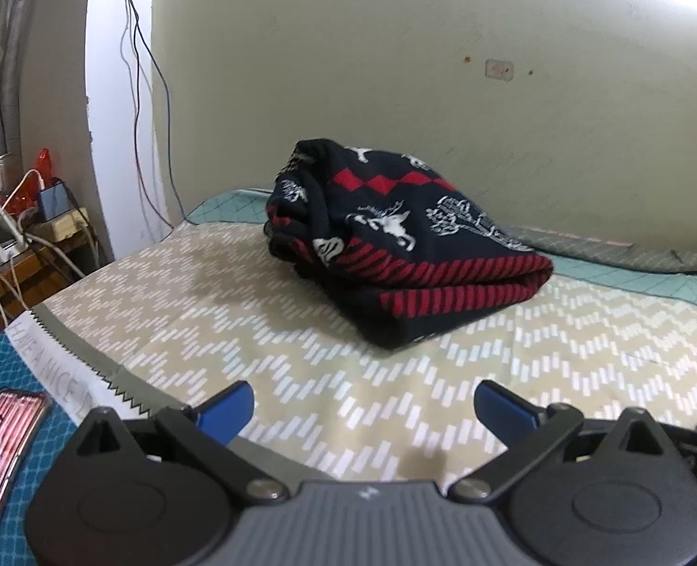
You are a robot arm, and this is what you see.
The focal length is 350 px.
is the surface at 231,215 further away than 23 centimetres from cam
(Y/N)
Y
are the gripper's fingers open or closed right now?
open, with nothing between them
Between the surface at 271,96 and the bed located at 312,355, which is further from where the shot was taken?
the surface at 271,96
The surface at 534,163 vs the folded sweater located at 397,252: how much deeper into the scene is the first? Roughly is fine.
14 centimetres
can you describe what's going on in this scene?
a gripper with two blue-padded fingers is facing a bed that has a dark knitted item with red and white designs bundled on it. behind the bed is a plain pale wall, and on the left there are hanging wires and a cluttered spot with cables.
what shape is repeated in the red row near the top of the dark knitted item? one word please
diamonds
